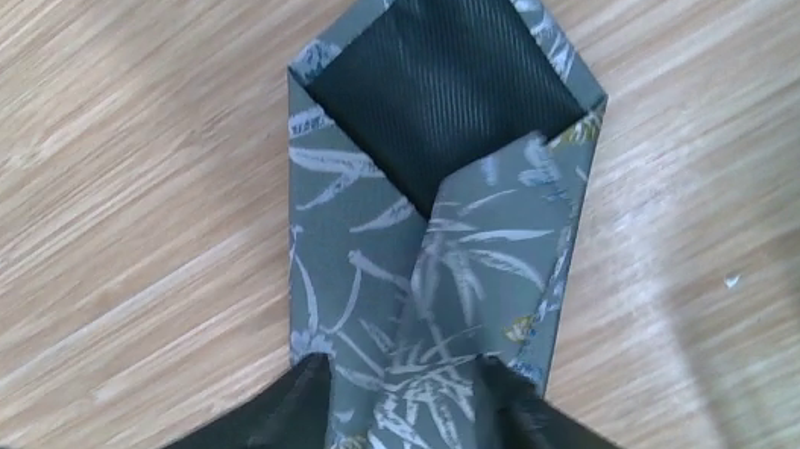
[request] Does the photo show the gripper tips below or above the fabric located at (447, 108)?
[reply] In the photo, the gripper tips are below the fabric located at (447, 108).
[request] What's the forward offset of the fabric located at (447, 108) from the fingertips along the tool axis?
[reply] The fabric located at (447, 108): 4.8 centimeters.
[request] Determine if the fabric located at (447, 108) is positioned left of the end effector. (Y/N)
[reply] N
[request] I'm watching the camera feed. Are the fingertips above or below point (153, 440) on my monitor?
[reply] The fingertips appear above point (153, 440) in the image.
